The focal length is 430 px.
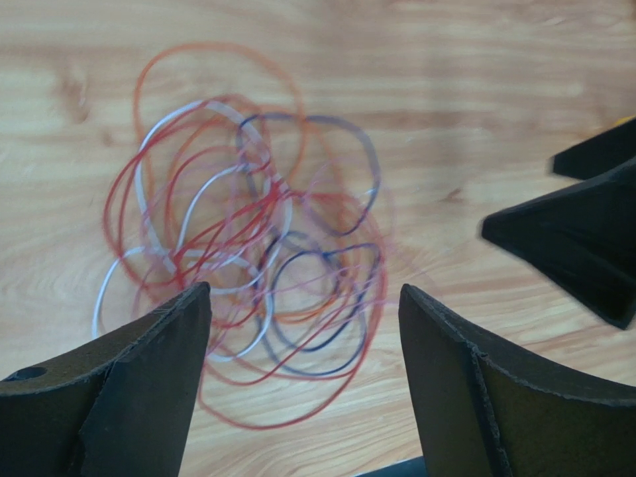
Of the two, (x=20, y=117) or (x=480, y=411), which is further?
(x=20, y=117)

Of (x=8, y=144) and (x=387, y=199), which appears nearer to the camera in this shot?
(x=8, y=144)

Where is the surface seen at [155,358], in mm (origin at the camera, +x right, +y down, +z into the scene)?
(-35, 26, 91)

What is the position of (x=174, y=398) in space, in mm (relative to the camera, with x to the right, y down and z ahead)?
(-36, 40, 105)

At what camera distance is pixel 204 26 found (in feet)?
0.950

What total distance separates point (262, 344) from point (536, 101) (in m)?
0.320

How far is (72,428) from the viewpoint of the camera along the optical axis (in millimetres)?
59

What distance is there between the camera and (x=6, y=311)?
245 mm

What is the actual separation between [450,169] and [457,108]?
0.052 meters

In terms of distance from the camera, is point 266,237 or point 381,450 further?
point 381,450

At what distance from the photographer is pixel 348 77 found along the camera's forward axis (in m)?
0.326

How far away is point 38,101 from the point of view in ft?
0.832

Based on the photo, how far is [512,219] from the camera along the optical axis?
0.212 metres

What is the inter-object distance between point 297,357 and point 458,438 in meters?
0.224

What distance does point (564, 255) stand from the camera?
0.201m

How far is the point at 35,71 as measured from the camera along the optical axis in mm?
253

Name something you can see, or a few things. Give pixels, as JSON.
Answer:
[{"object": "cables", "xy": [255, 249]}]

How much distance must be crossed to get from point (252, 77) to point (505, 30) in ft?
0.774
